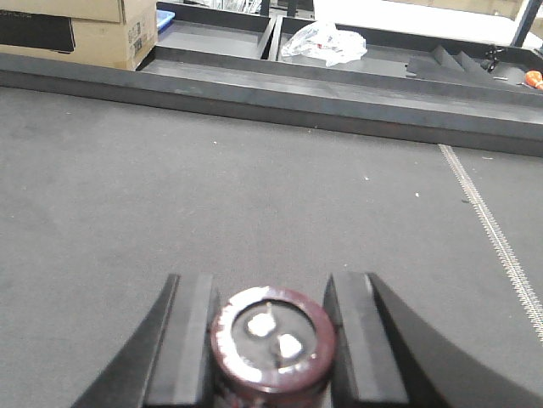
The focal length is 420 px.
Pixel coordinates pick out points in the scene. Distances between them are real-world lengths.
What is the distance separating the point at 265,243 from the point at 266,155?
0.786ft

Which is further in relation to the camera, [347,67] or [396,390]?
[347,67]

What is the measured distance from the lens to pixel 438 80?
55.85 inches

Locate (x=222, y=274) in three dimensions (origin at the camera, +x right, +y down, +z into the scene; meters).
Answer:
(-0.064, 0.114, 0.564)

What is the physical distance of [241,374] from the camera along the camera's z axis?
80mm

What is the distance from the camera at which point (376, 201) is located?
2.417 ft

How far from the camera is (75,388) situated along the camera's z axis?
421 millimetres

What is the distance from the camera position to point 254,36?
164.6 cm

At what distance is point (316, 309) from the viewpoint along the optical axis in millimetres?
94

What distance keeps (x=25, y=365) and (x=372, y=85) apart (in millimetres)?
975

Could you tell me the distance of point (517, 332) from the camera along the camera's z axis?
543 millimetres

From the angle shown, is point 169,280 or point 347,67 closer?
point 169,280

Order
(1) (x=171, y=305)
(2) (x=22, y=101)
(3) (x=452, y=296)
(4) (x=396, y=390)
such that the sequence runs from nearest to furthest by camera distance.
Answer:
(4) (x=396, y=390) → (1) (x=171, y=305) → (3) (x=452, y=296) → (2) (x=22, y=101)

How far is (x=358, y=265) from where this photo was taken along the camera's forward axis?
1.994 ft

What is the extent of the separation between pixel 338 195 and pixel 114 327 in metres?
0.418

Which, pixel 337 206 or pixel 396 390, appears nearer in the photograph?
pixel 396 390

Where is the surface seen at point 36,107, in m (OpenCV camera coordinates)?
(-0.471, -0.165, 0.851)

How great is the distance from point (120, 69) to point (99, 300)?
530 mm

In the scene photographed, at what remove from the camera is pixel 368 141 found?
902 mm

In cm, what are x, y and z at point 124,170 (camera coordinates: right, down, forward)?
(-25.0, -3.3, 72.0)

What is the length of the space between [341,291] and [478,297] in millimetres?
567

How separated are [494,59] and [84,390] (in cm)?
181.7

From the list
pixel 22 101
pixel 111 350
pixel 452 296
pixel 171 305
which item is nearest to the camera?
pixel 171 305
